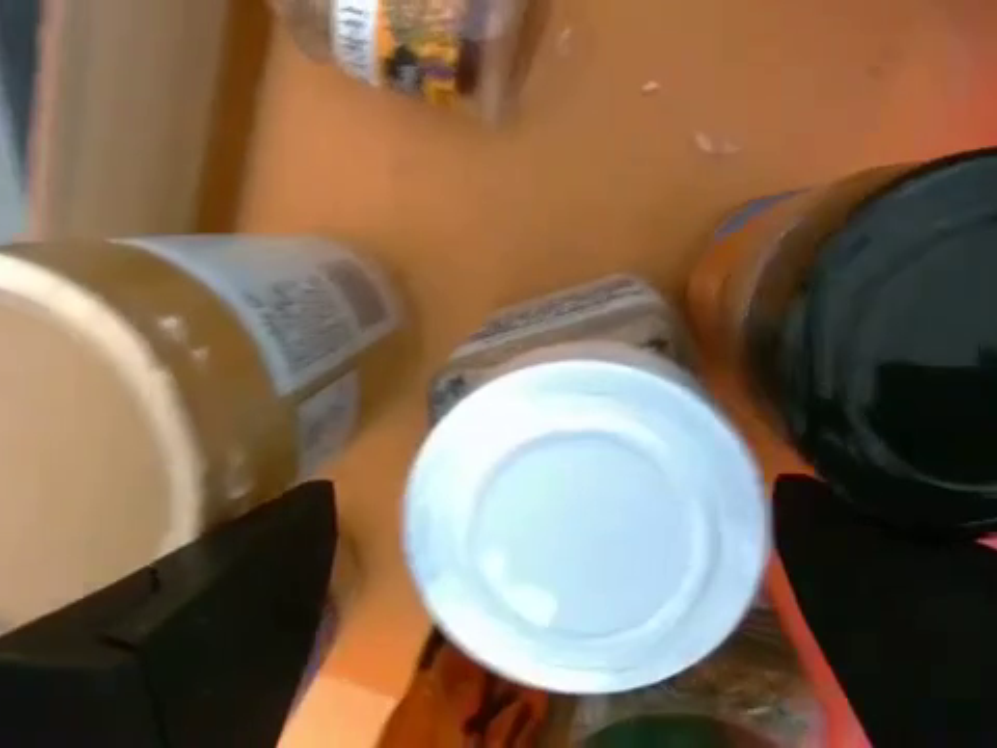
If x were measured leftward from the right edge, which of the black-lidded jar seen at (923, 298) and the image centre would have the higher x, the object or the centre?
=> The centre.
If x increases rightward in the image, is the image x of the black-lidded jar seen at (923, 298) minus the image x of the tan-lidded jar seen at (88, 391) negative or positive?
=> Positive.
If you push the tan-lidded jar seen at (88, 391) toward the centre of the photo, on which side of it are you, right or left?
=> Left.
